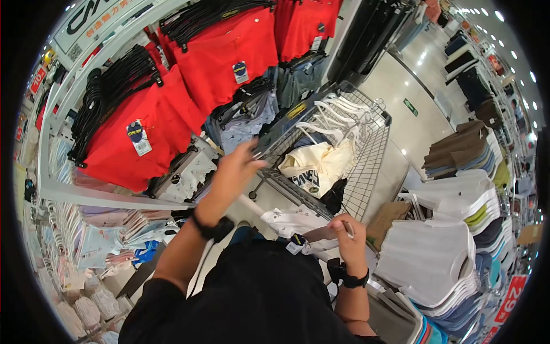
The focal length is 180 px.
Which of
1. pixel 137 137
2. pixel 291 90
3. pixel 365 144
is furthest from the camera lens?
pixel 365 144

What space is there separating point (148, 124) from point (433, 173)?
2007mm

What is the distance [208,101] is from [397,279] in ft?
4.153

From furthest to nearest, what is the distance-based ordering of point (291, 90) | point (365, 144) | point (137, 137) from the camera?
point (365, 144)
point (291, 90)
point (137, 137)

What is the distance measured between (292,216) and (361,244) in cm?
23.8

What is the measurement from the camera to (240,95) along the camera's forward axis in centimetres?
58.3

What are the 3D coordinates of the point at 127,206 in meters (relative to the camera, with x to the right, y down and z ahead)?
(-0.664, 0.151, 0.527)

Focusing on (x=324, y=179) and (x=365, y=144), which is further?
(x=365, y=144)

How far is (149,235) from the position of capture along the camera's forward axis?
1.878 feet

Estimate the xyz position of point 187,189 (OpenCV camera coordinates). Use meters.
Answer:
(-0.433, 0.086, 0.720)

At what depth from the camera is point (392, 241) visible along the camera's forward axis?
3.112ft

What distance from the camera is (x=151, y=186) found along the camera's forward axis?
52.8 cm

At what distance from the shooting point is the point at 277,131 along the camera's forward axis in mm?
1067

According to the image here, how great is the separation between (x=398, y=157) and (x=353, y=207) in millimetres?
1284

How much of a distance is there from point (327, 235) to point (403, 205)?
1.177 metres

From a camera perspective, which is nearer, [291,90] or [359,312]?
[359,312]

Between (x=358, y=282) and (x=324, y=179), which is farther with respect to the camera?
(x=324, y=179)

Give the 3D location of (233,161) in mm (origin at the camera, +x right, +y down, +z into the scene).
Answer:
(-91, -17, 324)

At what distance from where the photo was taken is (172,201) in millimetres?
682

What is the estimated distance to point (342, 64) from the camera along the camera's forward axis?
1392 mm

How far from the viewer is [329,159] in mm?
916

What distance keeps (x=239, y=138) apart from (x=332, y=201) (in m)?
0.552

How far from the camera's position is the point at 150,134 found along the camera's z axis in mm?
310
